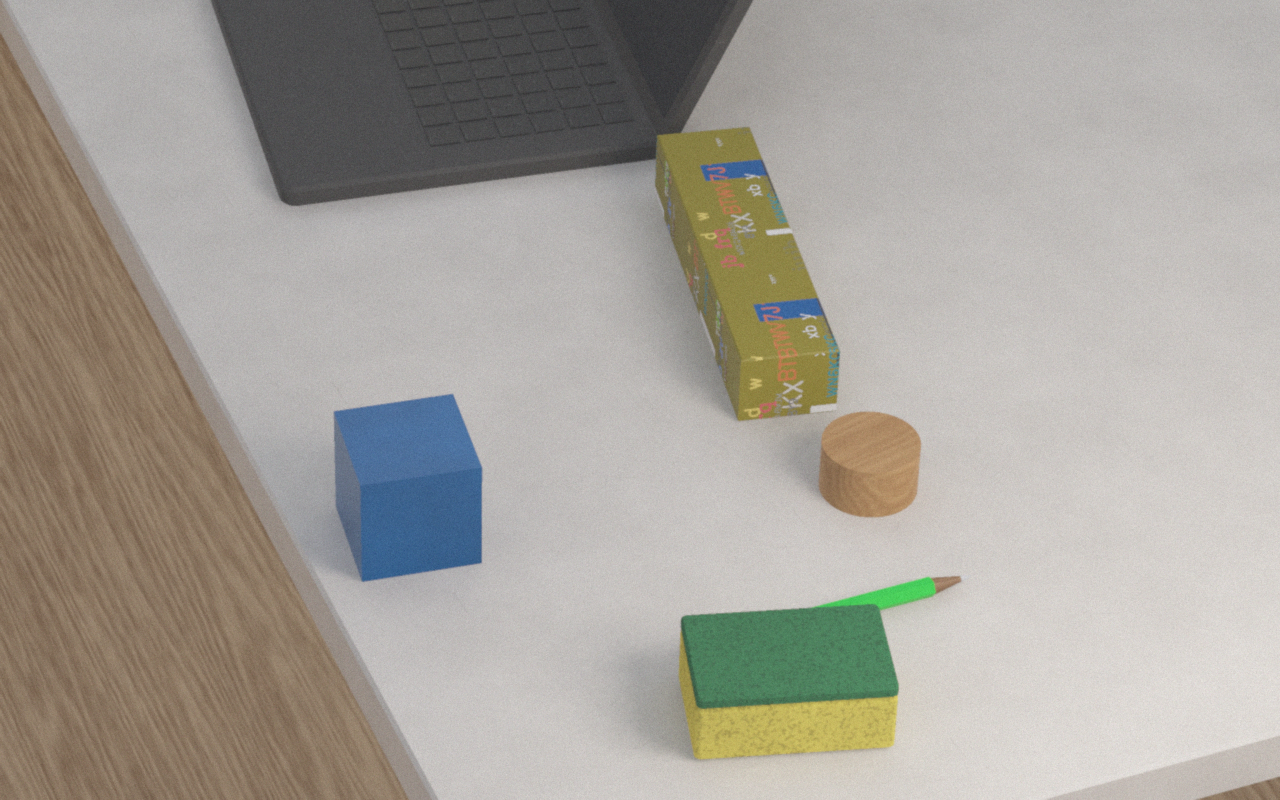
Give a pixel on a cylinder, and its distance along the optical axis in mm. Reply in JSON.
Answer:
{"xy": [869, 464], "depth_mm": 2012}

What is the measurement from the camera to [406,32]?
2.33m

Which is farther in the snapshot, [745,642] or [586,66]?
[586,66]

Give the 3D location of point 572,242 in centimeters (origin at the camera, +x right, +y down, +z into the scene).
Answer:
(-3.5, -8.1, 219.7)

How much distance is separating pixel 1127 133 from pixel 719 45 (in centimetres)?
23.5

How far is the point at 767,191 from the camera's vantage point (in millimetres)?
2171

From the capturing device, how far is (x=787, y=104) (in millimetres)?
2304

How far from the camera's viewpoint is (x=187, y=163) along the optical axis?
7.364 ft

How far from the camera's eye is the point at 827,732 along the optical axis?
1882 millimetres

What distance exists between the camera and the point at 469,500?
1964 mm

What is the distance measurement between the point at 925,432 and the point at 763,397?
8.1cm

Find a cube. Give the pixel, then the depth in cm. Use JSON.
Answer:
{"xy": [408, 487], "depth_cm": 195.0}

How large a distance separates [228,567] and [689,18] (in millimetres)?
1208

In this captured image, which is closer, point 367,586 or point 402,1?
point 367,586

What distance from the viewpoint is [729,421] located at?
2080mm

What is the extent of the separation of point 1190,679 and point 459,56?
0.60 m

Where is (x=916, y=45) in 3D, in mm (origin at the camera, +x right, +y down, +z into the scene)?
(153, -196, 2354)

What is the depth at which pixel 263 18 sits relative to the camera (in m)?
2.34

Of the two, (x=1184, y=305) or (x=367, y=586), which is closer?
(x=367, y=586)
